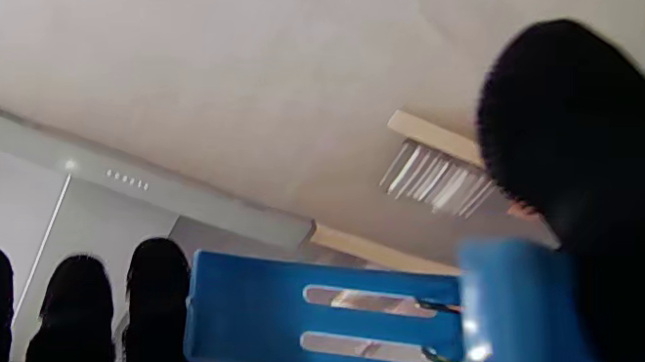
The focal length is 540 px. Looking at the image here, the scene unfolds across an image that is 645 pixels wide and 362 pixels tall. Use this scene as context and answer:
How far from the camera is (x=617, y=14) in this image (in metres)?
0.755

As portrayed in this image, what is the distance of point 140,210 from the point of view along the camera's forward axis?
758 millimetres

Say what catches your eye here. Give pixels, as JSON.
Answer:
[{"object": "clip", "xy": [321, 324]}]

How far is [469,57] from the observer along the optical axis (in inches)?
29.18

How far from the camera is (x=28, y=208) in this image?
0.694 meters

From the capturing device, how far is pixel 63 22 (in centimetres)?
58.2

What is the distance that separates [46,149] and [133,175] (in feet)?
0.407

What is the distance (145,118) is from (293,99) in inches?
7.86

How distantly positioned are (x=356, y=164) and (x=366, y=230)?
132 millimetres

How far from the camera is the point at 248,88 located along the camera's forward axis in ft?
2.272

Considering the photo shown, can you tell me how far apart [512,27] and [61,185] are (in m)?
0.621

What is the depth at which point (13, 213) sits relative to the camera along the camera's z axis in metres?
0.692

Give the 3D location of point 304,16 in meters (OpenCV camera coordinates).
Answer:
(-0.025, -0.200, 0.657)

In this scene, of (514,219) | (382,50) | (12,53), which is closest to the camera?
(12,53)

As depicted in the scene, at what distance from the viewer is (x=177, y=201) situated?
0.749m

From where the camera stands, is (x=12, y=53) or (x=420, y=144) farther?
(x=420, y=144)

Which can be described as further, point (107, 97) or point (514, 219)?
point (514, 219)

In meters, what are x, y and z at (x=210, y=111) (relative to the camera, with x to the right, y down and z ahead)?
(-0.150, -0.093, 0.700)
